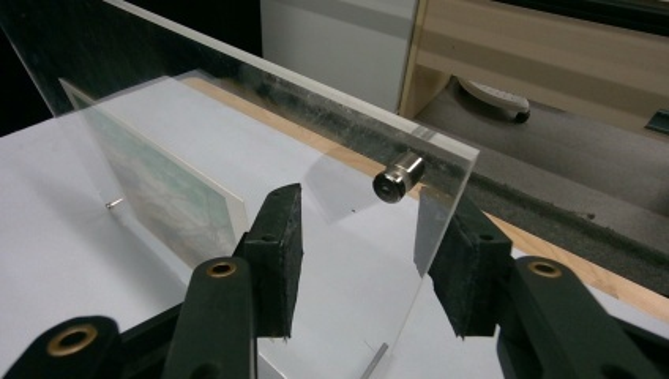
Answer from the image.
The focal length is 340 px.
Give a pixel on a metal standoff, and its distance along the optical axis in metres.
(396, 177), 0.075 meters

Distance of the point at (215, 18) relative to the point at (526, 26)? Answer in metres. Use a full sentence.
The straight-line distance between the point at (526, 26) and the point at (215, 18) is 1.038 meters.

